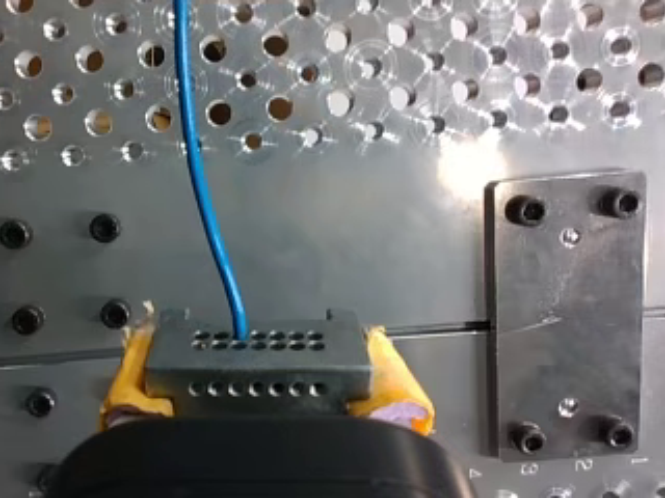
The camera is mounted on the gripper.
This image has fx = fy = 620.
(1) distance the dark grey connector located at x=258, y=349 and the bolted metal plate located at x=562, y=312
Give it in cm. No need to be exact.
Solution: 14
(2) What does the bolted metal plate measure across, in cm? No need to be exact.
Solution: 5
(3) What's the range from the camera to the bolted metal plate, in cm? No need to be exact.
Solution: 21
